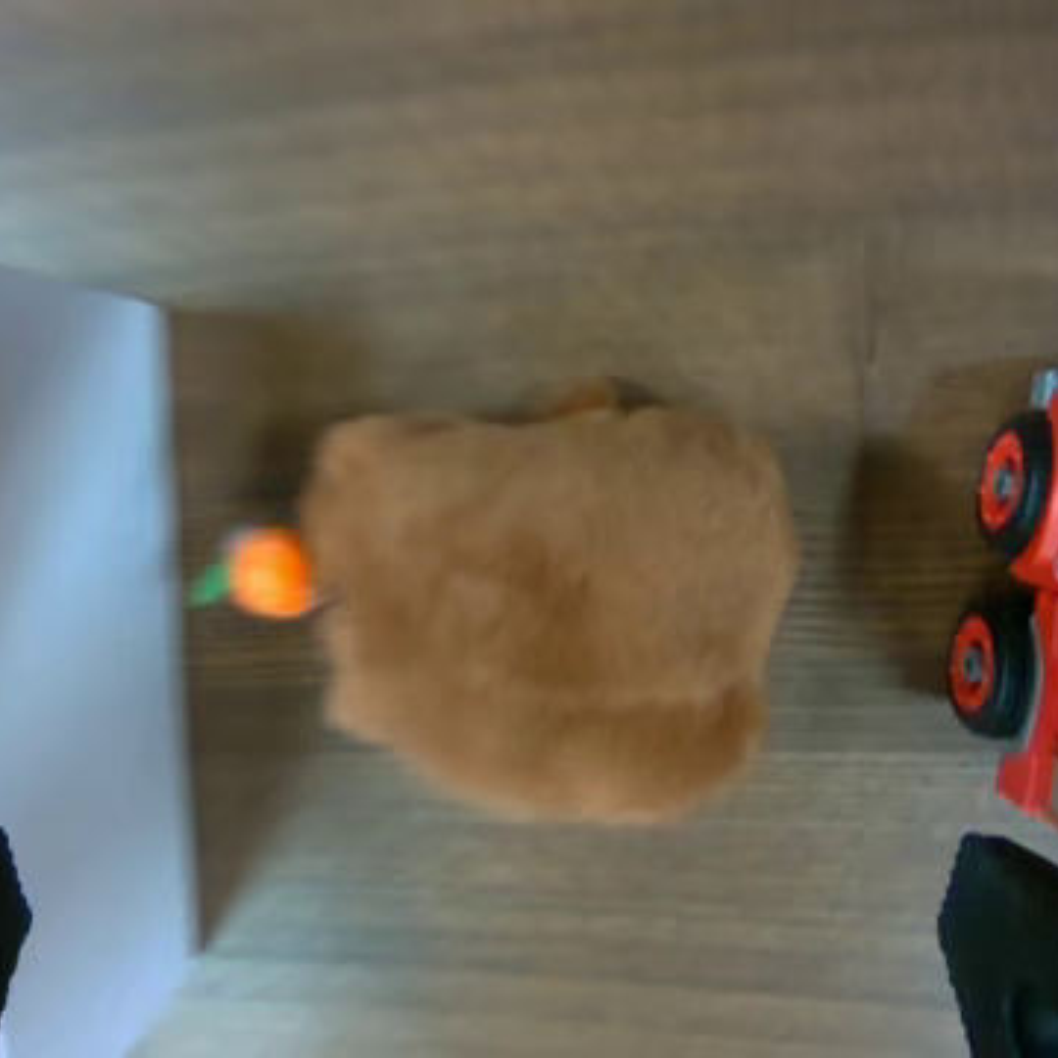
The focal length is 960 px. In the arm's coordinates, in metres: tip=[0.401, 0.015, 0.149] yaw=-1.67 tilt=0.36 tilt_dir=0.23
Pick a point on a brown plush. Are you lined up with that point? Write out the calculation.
Brown plush: pixel (556, 556)
Spot straight below the gripper: (553, 604)
Error right in the picture: about 0.003 m
Error up in the picture: about 0.019 m
Picture right, in the arm's axes = (cos(yaw), sin(yaw)) = (cos(-1.67), sin(-1.67)) = (-0.099, -0.995)
Picture up, in the arm's axes = (-sin(yaw), cos(yaw)) = (0.995, -0.099)
Move = error right * picture right + error up * picture up = 0.003 * (-0.099, -0.995) + 0.019 * (0.995, -0.099) = (0.019, -0.005) m
Target = tip + move = (0.401, 0.015) + (0.019, -0.005) = (0.420, 0.010) m
Distance to move = sqrt(0.019^2 + (-0.005)^2) = 0.01965 m
Lined up (within 0.02 m)? 0.01965 < 0.02, so yes
